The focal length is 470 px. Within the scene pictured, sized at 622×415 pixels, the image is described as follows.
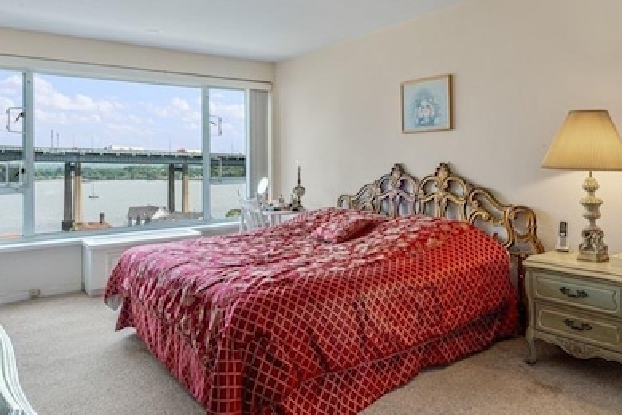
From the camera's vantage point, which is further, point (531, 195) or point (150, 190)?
point (150, 190)

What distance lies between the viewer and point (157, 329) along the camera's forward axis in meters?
2.91

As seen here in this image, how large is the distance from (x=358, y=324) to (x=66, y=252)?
11.3 ft

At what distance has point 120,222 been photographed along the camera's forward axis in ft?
17.5

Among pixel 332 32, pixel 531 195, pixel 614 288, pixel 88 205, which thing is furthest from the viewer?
pixel 88 205

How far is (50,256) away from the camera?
4627 millimetres

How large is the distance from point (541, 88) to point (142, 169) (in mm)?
4172

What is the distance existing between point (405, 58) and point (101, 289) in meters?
3.43

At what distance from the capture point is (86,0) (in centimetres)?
361

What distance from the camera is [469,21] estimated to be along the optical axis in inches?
135

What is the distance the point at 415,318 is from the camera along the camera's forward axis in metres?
2.56

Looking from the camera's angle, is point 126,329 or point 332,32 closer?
point 126,329

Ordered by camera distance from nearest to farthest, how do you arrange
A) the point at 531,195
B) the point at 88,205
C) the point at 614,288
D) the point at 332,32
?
the point at 614,288, the point at 531,195, the point at 332,32, the point at 88,205

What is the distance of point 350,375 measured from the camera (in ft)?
7.64

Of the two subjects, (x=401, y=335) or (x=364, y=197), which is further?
(x=364, y=197)

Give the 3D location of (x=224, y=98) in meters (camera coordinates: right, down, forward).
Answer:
(-1.00, -1.29, 5.70)

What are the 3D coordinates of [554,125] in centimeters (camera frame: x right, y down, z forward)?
(160, -54, 296)

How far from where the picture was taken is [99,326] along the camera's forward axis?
3.73 meters

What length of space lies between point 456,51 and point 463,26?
19cm

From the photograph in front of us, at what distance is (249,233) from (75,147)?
7.77 feet

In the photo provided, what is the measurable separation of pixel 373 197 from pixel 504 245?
4.58 feet

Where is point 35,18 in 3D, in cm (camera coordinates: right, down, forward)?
(-222, -155, 407)

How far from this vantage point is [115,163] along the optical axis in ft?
17.4
